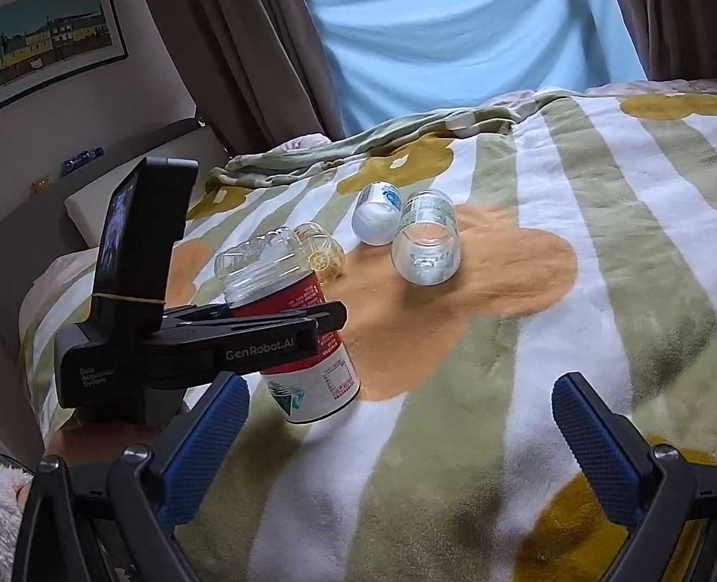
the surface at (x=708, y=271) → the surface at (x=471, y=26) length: 113.0 cm
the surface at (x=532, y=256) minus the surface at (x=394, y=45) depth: -74.9 cm
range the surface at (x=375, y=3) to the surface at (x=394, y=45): 18.0 cm
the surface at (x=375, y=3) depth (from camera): 95.6 cm
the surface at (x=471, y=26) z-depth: 90.2 cm
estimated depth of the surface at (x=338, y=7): 100.0 cm
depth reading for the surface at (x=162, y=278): 13.8 cm
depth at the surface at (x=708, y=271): 16.6 cm
